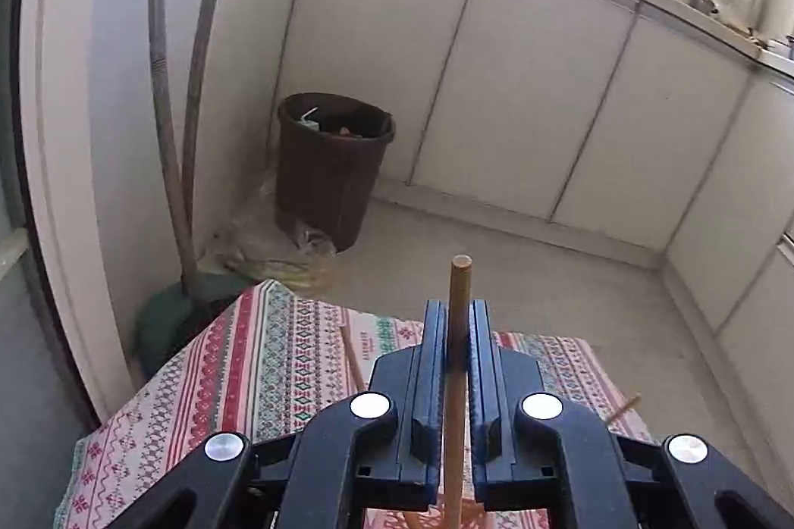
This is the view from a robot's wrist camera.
**Question:** Does the width of the dark bin at (327, 169) exceed 0.48 m? (Y/N)
**Answer:** N

**Question:** distance camera the dark bin at (327, 169)
**Answer:** I'd estimate 0.900 m.

**Question:** Estimate depth: the striped cloth at (268, 364).
**Answer:** That's 0.423 m.

